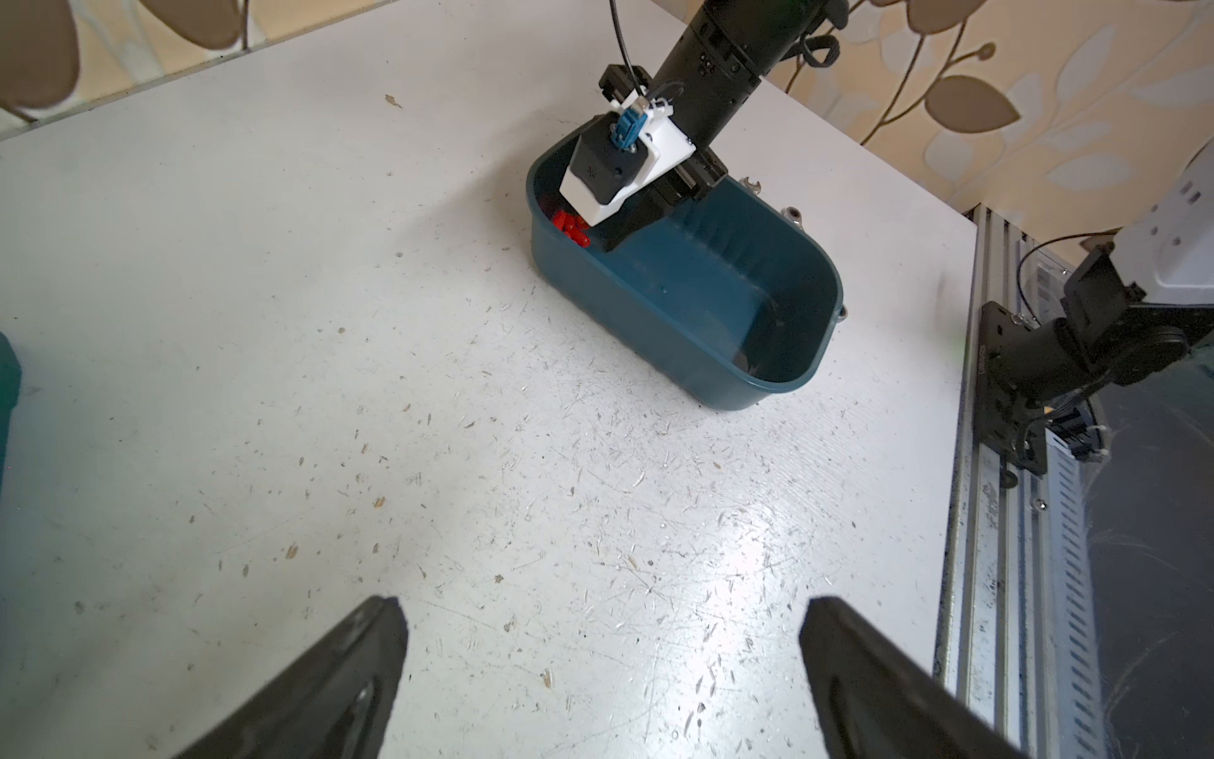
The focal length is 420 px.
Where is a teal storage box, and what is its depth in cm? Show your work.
Location: (718, 291)
Edge pixels: (620, 339), (738, 183)
Apparent span = sqrt((738 - 620)^2 + (339 - 183)^2) = 196 px
Actual span ≈ 16.7 cm
Distance = focal length * actual span / apparent span = 420 * 16.7 / 196 = 35.8 cm
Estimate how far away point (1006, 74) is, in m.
0.526
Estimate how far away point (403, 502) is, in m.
0.246
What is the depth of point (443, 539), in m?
0.244
